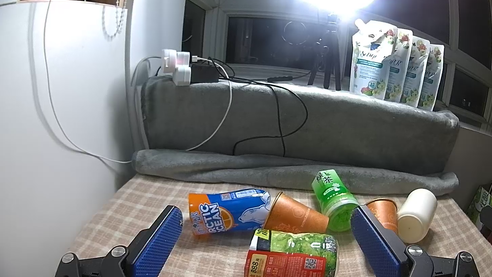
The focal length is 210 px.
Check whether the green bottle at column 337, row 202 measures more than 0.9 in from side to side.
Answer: yes
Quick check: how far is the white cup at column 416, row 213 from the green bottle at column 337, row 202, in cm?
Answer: 14.1 cm
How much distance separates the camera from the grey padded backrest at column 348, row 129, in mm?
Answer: 419 mm
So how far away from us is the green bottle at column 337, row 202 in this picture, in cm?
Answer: 30.3 cm
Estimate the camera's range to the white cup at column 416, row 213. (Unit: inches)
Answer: 10.3 in
